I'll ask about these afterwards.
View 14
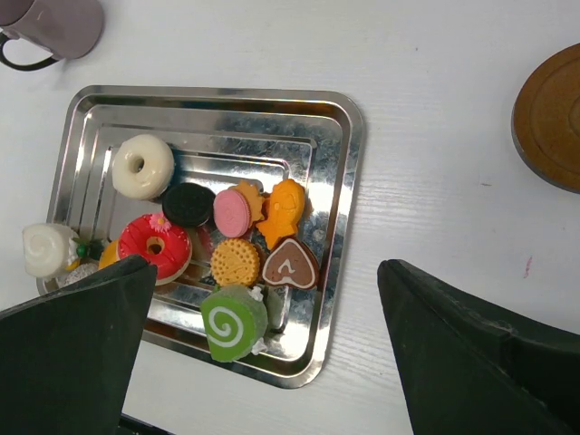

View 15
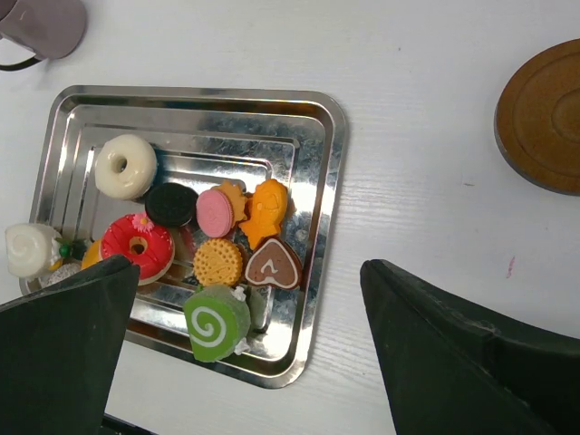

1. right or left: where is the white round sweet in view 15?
left
